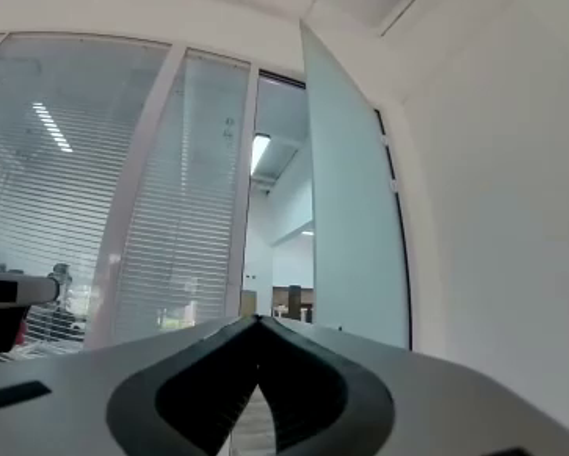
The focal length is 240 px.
[request] Work out whether the point at 397,105 or the point at 442,287 is the more distant one. Answer in a sentence.
[reply] Between the point at 397,105 and the point at 442,287, the greater distance from the camera belongs to the point at 397,105.
[request] is the camera less than 300 centimeters away from the point at 439,99
Return a boolean.
[reply] true
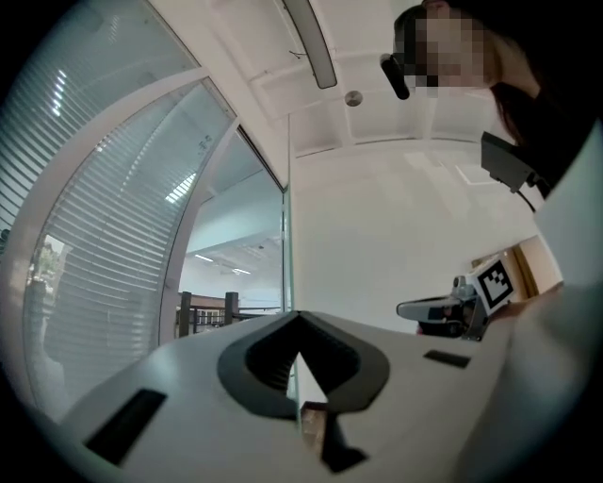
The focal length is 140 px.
[request] Work out whether the point at 350,147 or the point at 417,305 is the more distant one. Answer in a sentence.
[reply] Between the point at 350,147 and the point at 417,305, the greater distance from the camera belongs to the point at 350,147.
[request] is the camera less than 500 centimeters away from the point at 220,235
Return a boolean.
[reply] true
